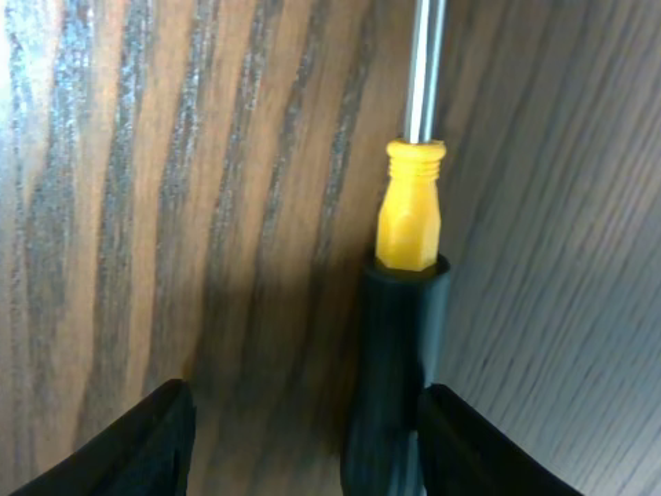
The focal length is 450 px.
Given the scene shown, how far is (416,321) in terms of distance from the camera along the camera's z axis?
0.098 m

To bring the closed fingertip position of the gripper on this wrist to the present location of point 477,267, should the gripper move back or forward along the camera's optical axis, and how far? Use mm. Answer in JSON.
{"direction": "forward", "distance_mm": 19}

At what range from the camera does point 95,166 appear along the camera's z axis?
7.7 cm

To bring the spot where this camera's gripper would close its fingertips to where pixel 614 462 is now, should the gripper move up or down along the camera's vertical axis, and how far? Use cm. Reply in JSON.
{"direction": "down", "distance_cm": 5.0}

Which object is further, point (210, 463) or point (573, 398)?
point (573, 398)

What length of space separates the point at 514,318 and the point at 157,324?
0.308 feet

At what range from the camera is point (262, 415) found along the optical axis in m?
0.112

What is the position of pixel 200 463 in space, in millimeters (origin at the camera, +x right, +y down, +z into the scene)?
(-33, 55, 112)

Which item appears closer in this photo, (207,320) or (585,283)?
(207,320)

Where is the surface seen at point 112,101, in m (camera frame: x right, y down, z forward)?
(-0.037, -0.025, 0.073)

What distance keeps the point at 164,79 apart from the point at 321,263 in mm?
48

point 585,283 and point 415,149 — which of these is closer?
point 415,149

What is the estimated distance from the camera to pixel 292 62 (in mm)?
80

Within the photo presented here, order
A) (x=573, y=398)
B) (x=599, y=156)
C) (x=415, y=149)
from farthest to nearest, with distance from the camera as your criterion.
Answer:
(x=573, y=398)
(x=599, y=156)
(x=415, y=149)

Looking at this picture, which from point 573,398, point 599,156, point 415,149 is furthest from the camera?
point 573,398

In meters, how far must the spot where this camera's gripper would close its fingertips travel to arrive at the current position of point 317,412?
0.024

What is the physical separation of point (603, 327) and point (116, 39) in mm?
149

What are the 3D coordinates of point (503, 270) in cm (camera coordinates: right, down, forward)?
(4.5, 0.6, 11.8)

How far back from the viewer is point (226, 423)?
0.110 meters

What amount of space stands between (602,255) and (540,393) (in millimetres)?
48

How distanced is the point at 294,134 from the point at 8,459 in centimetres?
9.5

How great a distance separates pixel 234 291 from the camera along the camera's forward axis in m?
0.095

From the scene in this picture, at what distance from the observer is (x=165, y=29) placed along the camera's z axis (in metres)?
0.072

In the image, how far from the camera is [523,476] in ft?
0.195

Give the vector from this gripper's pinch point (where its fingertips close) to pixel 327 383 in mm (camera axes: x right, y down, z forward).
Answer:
(4, 1, 19)

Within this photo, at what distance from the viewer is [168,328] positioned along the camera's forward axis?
9.4 centimetres

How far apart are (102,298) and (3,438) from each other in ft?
0.134
